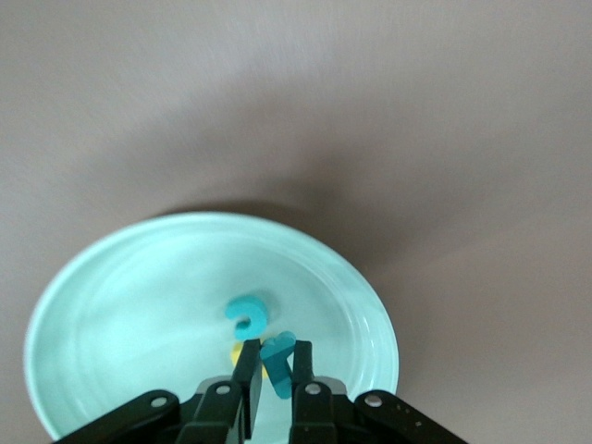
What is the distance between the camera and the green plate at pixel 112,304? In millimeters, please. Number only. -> 192
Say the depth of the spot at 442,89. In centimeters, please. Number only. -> 17.6
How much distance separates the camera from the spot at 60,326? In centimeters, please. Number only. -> 18.5
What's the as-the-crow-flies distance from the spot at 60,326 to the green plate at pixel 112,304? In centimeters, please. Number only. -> 2.7
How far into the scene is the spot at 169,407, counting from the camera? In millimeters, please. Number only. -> 107
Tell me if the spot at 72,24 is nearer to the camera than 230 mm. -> Yes.
